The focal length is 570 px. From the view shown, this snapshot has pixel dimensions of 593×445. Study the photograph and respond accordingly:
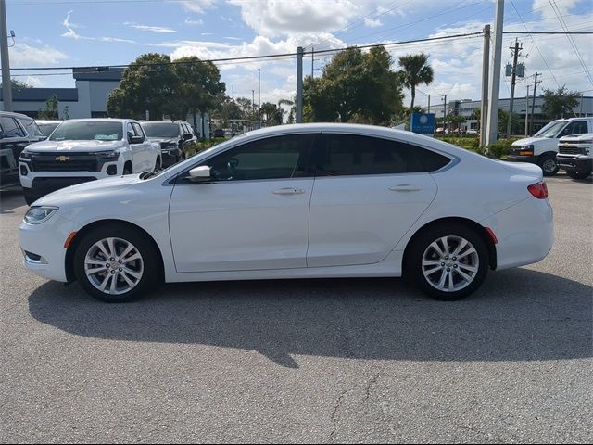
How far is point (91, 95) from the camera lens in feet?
256

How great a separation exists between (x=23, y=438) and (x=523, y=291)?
4.72 meters

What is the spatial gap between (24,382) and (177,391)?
3.46 feet

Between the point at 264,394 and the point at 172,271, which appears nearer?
the point at 264,394

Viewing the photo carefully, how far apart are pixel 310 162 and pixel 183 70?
4906cm

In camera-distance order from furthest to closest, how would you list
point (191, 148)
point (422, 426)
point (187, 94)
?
point (187, 94)
point (191, 148)
point (422, 426)

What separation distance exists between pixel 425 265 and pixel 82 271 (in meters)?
3.25

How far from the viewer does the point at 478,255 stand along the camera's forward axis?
17.7ft

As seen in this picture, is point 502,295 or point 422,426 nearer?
point 422,426

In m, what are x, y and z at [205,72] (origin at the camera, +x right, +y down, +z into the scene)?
(-8.74, -14.34, 54.28)

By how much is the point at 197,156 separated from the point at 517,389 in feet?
11.5

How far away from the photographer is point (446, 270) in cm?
542

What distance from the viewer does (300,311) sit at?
5195mm

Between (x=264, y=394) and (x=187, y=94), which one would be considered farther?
(x=187, y=94)

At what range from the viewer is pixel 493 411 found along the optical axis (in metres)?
3.44

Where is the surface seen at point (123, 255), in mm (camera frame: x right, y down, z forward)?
(-1630, 310, 5344)

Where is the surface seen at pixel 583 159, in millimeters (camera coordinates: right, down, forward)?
(8659, -1889, 17109)

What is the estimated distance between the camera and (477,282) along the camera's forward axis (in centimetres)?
544

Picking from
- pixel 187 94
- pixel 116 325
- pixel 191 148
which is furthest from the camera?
pixel 187 94

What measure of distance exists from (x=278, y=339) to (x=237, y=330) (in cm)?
40

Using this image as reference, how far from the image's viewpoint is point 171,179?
17.7 feet

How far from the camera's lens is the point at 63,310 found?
5254mm

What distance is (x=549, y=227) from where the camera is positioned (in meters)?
5.53
